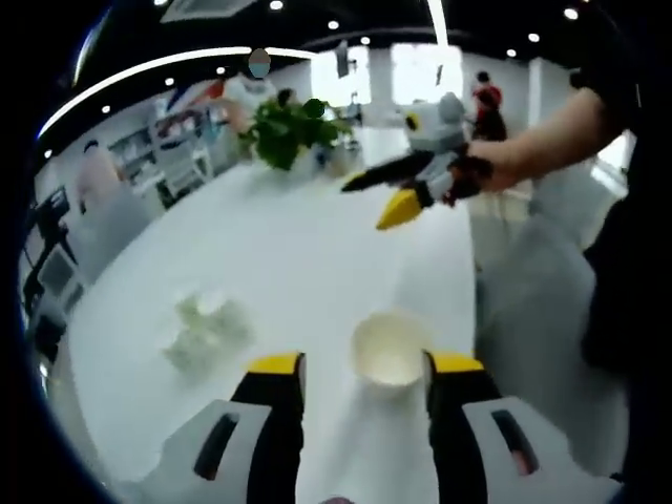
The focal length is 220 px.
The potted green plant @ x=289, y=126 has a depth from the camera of 58 cm.
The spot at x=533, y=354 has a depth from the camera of 18 cm.
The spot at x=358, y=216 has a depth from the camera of 53 cm.
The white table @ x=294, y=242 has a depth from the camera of 47 cm.
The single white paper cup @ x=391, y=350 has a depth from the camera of 19 cm.
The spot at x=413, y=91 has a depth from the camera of 387 cm.
